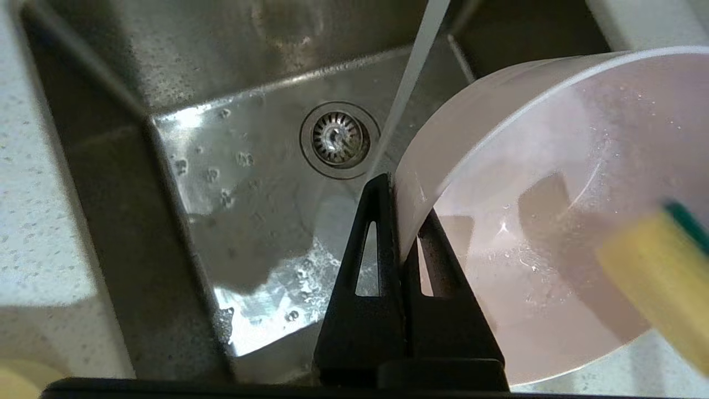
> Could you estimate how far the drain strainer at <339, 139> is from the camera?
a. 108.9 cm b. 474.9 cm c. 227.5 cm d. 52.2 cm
d
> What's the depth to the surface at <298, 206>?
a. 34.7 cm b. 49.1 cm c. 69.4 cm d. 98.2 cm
b
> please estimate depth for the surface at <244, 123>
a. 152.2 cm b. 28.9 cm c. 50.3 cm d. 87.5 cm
c
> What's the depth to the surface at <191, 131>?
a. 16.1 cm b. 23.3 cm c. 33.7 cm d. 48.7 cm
d
